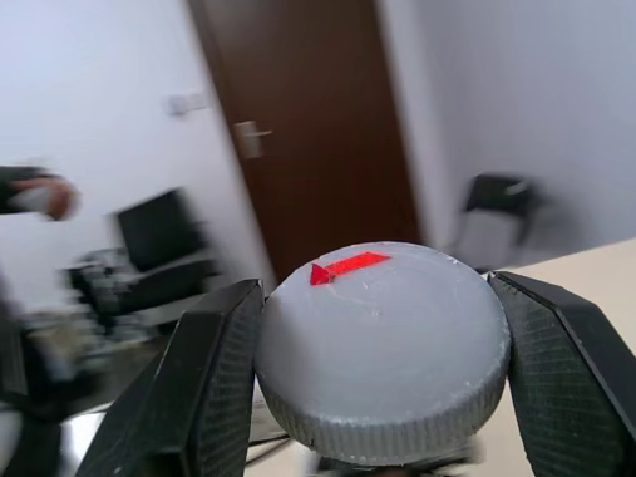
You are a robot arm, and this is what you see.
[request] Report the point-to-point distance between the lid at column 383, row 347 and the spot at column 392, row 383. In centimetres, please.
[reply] 0.8
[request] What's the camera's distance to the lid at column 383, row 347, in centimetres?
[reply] 8.7
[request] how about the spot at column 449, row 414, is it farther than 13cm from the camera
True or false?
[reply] false
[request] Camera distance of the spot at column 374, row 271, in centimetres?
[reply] 10.3
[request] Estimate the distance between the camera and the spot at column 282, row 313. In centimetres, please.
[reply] 9.8
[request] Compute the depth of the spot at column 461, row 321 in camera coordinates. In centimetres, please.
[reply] 8.9
